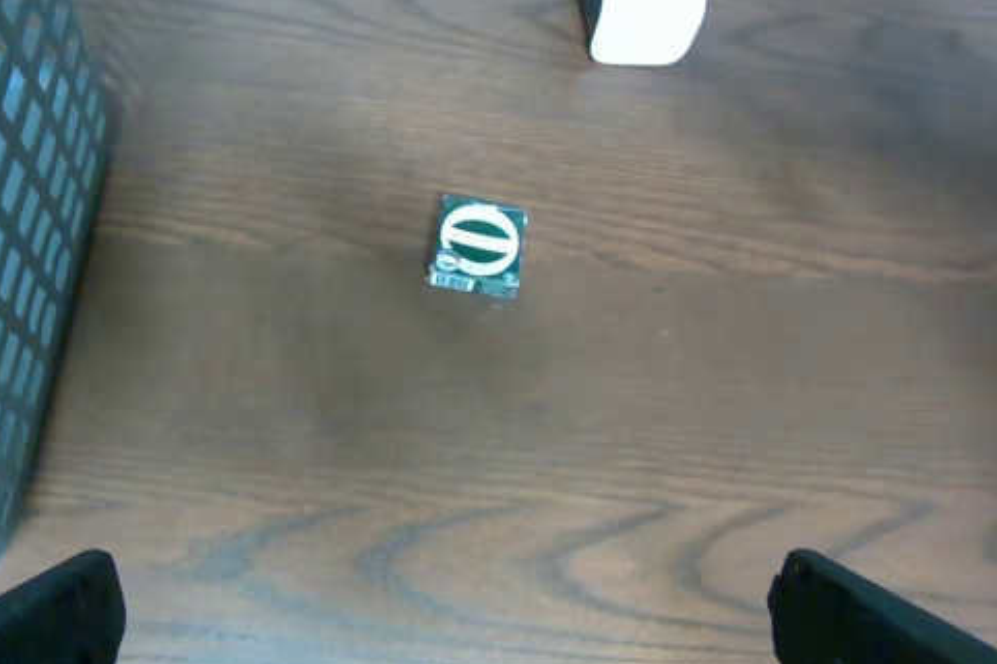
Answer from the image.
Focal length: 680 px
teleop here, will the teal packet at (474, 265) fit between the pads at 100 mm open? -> Yes.
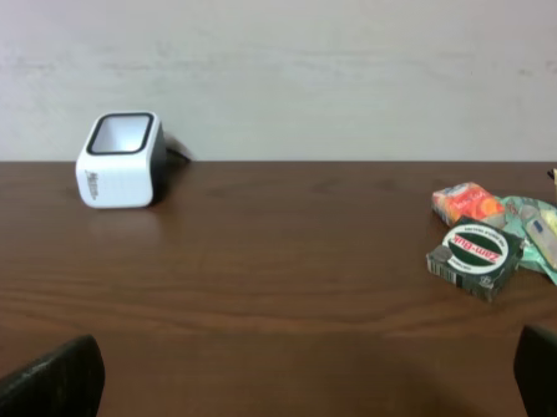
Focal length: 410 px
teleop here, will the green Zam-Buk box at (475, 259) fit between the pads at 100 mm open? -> Yes.
